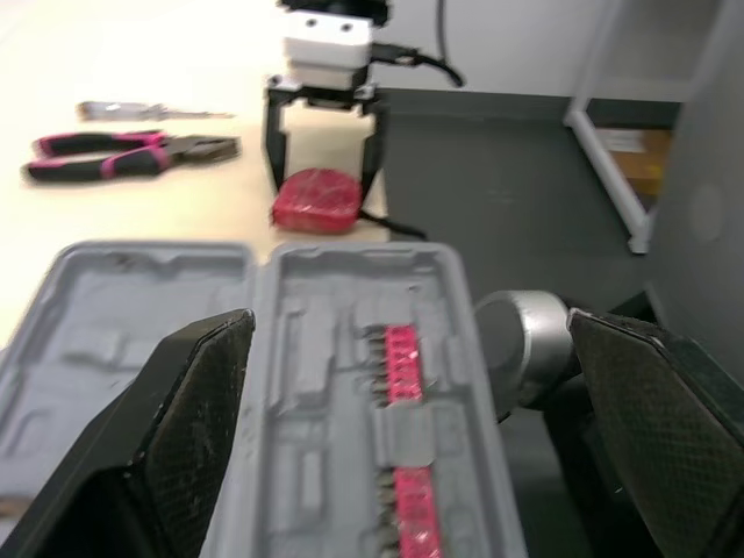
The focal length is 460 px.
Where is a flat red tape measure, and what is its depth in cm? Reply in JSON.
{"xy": [320, 200], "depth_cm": 31.9}
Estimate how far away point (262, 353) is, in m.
0.24
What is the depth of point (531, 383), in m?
0.34
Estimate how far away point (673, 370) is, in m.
0.07
